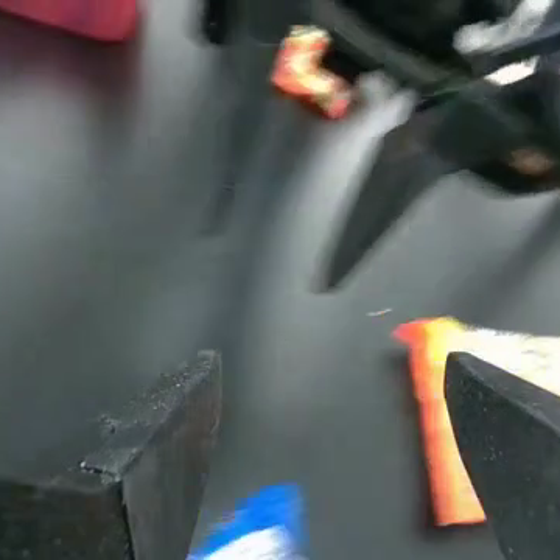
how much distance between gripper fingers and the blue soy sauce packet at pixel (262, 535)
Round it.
approximately 5 inches
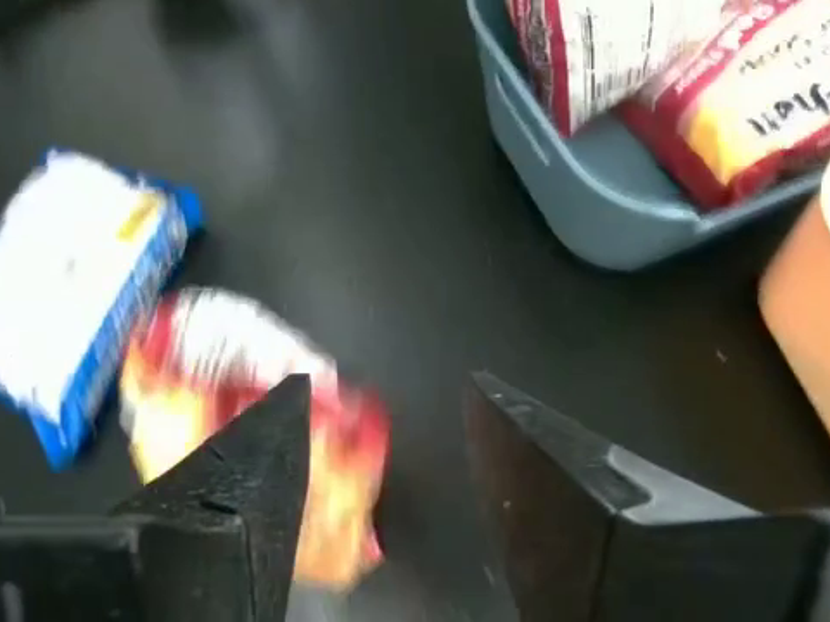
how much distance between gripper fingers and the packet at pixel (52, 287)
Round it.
approximately 9 inches
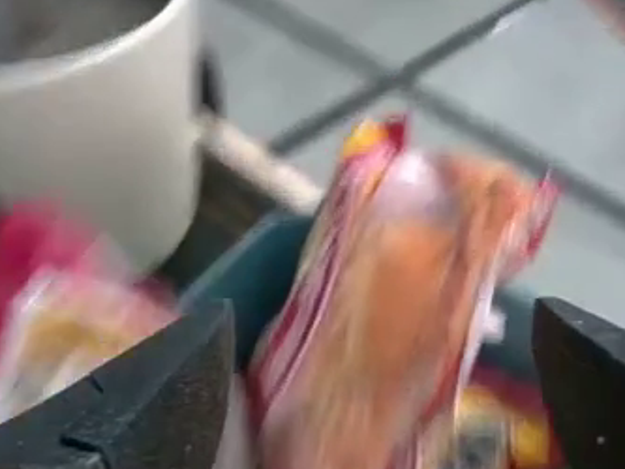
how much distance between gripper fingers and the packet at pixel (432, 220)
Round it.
approximately 2 inches
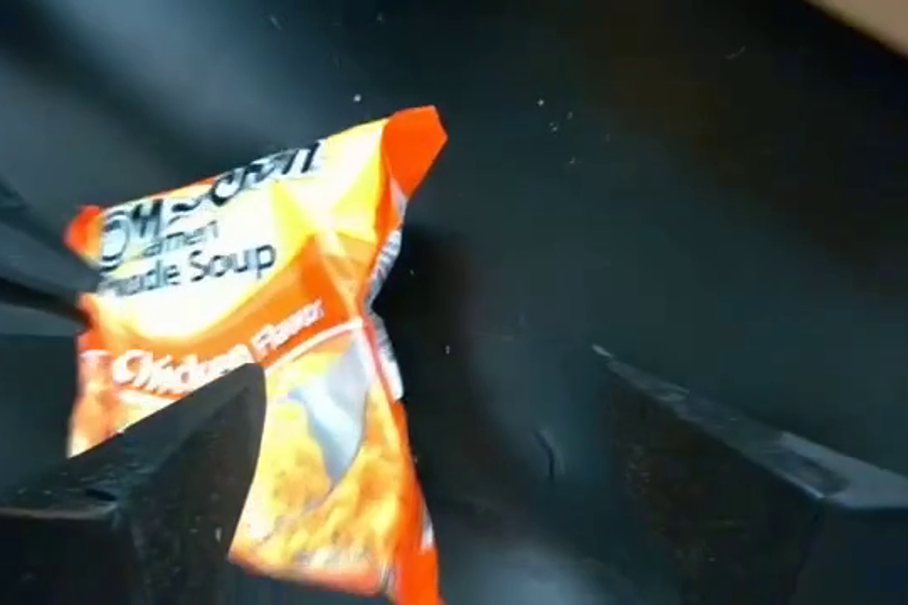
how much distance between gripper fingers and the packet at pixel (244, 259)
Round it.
approximately 3 inches
